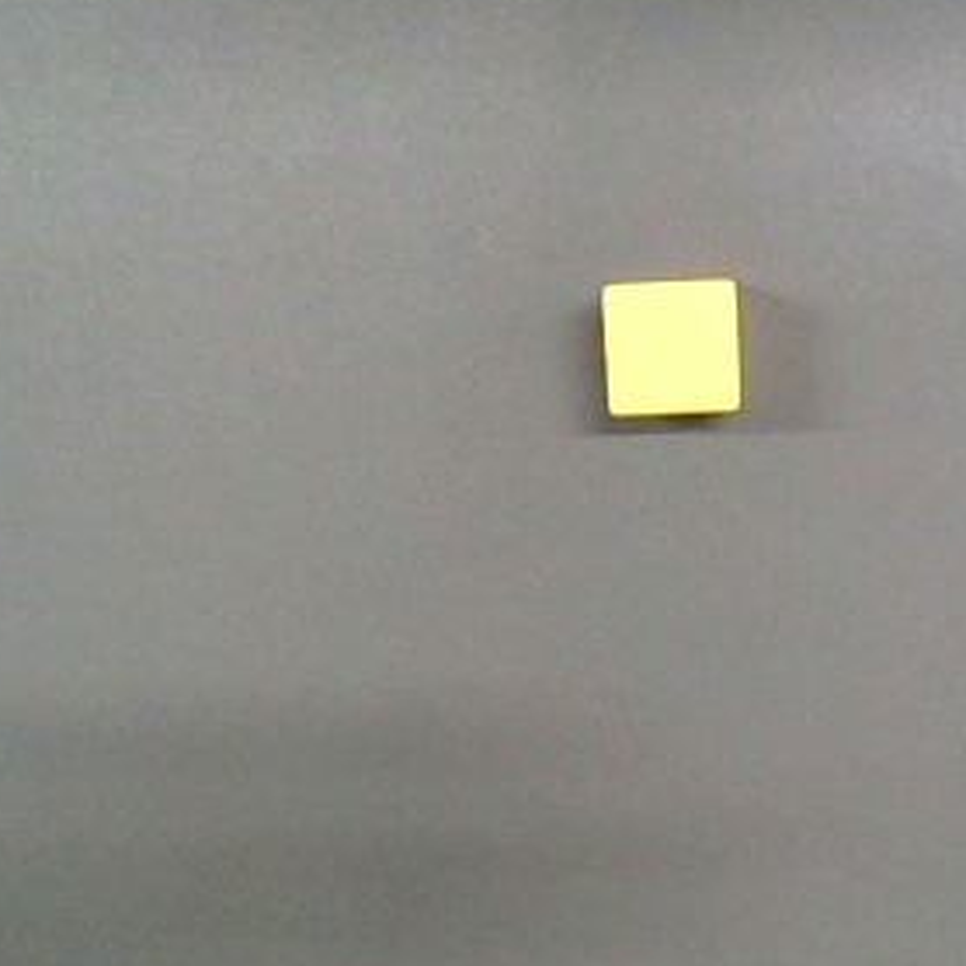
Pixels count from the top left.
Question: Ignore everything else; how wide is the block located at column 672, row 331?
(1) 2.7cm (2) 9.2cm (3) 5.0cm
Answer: 3

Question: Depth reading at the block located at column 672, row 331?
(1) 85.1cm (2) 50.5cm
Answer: 2

